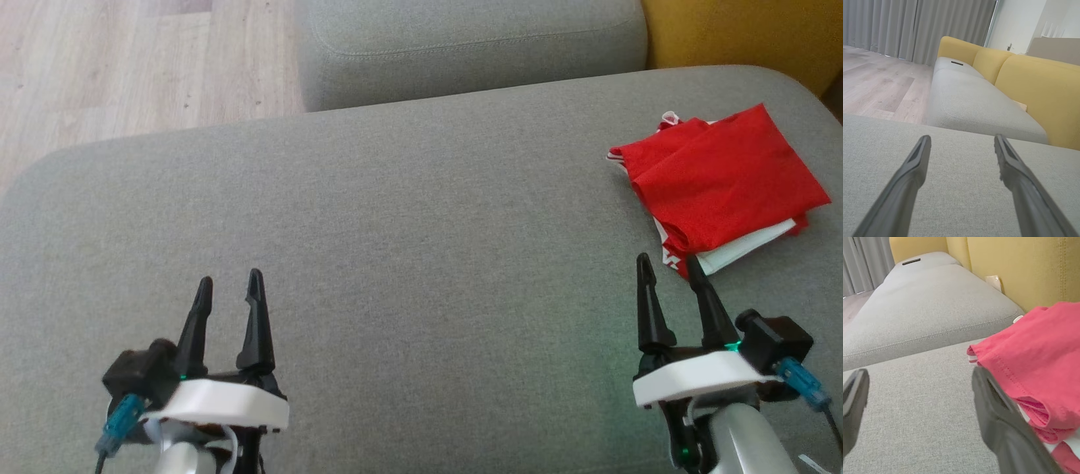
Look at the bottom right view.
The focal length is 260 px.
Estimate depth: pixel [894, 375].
Somewhere near 38.6 cm.

